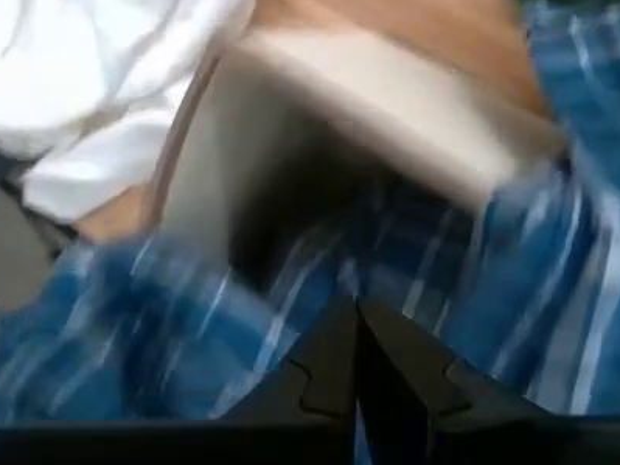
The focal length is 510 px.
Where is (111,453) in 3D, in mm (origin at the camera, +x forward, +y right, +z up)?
(34, -13, -15)

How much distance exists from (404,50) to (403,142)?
0.650 feet

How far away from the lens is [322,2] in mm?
356

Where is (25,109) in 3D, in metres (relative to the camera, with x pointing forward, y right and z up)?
(0.386, -0.221, 0.095)

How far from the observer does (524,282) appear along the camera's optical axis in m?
0.157

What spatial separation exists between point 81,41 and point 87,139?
7.5 cm

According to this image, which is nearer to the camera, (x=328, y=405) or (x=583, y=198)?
(x=328, y=405)

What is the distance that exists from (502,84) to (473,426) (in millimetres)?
320

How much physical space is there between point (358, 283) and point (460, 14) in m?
0.203

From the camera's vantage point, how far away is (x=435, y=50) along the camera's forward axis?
33.9 cm

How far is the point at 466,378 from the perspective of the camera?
68mm

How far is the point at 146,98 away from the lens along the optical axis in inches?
14.08

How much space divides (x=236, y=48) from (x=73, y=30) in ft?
0.794

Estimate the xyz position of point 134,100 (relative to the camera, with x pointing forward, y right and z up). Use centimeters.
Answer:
(35.9, -12.6, 9.5)

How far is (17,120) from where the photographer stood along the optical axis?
38.9 centimetres

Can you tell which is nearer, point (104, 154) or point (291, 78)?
point (291, 78)

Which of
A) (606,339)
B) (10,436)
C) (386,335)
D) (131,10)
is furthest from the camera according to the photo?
(131,10)

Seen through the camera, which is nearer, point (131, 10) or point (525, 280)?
point (525, 280)

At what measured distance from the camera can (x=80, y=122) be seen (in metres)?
0.381

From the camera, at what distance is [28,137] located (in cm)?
40.2

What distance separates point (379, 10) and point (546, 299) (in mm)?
257

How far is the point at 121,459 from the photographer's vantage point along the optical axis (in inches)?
1.33

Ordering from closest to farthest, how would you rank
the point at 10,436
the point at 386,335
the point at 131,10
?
the point at 10,436
the point at 386,335
the point at 131,10
